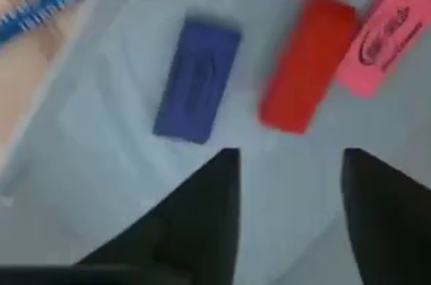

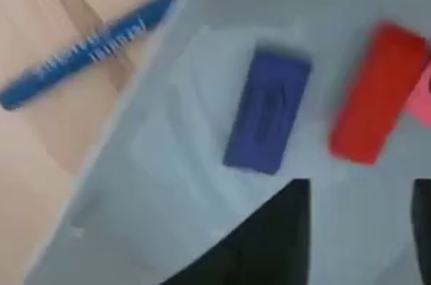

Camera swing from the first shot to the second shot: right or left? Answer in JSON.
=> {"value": "left"}
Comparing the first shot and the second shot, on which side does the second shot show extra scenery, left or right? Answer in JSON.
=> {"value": "left"}
